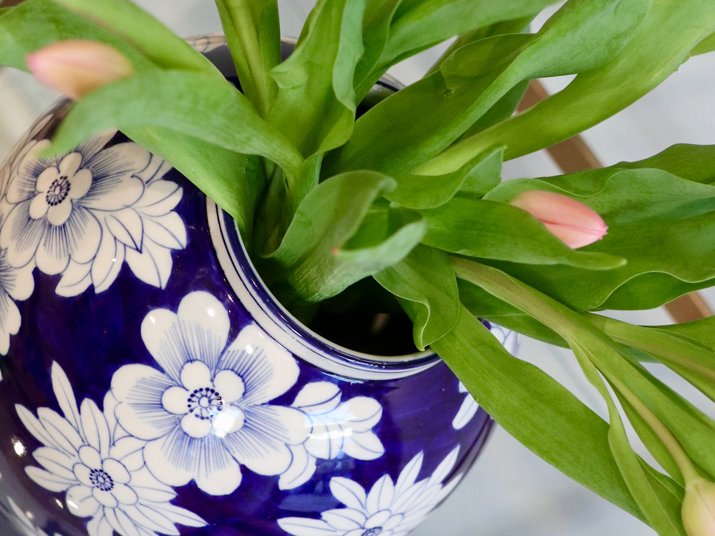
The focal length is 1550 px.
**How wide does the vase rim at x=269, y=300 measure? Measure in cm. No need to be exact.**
12cm, roughly.

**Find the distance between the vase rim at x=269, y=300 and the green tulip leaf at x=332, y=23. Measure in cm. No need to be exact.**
Just about 9cm.

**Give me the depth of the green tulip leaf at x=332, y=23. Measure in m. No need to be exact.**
That's 0.45m.

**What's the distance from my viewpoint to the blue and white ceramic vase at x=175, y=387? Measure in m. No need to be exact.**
About 0.51m from the camera.

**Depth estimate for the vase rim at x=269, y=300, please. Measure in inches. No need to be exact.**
Approximately 19in.

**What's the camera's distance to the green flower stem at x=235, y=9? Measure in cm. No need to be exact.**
Maybe 50cm.

